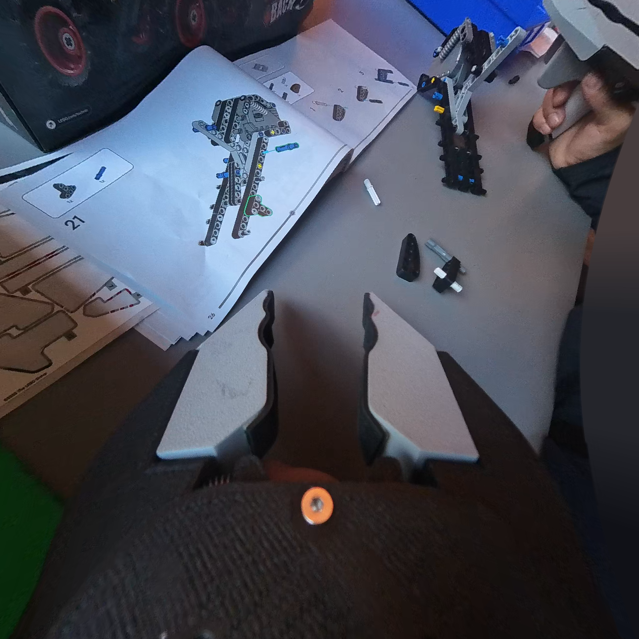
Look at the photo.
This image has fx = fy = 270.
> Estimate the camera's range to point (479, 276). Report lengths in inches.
9 inches.
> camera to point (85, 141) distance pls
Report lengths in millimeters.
161 millimeters.
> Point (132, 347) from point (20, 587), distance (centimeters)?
9 centimeters.
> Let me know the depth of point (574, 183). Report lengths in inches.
13 inches.
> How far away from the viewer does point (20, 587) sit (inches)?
4 inches.
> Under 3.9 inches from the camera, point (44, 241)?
No.
